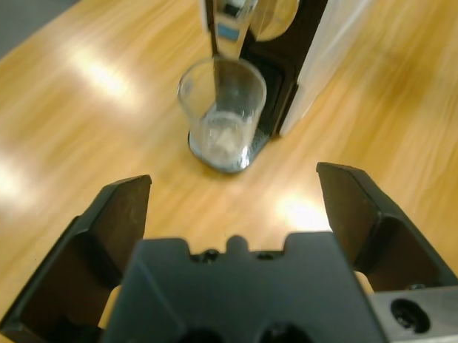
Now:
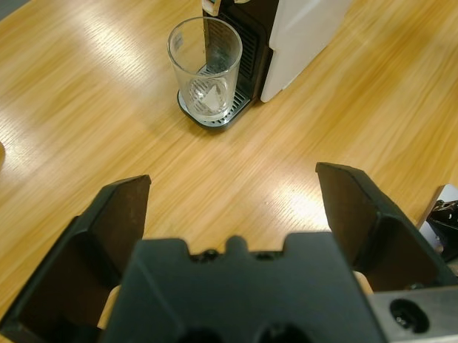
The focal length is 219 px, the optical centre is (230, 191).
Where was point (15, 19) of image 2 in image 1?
[3, 67]
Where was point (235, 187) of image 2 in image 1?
[263, 235]
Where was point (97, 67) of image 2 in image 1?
[97, 114]
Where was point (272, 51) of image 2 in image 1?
[298, 86]
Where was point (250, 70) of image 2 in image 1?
[270, 107]
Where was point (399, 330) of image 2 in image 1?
on the gripper
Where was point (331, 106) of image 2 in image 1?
[356, 131]
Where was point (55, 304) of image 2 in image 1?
on the gripper
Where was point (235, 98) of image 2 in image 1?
[253, 136]
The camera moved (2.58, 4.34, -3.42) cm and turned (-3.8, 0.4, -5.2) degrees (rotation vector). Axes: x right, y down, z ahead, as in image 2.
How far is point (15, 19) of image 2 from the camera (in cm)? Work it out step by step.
Match in image 1: (3, 67)
Lens distortion: too large to triangulate
Depth by eye ≈ 33.5 cm
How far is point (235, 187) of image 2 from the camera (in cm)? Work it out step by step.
Match in image 1: (263, 235)
Lens distortion: small
Without the rotation = (263, 235) rotated by (3.8, -0.4, 5.2) degrees = (258, 223)
Disparity in y = 223 - 187 = 36 px
Pixels from centre = 223 - 191 = 32 px
Depth = (focal length * move down - pixels from centre * move ahead) / disparity = (219 * 4.34 - 32 * (-3.42)) / 36 = (950.46 - (-109.44)) / 36 = 1059.9 / 36 = 29.4 cm
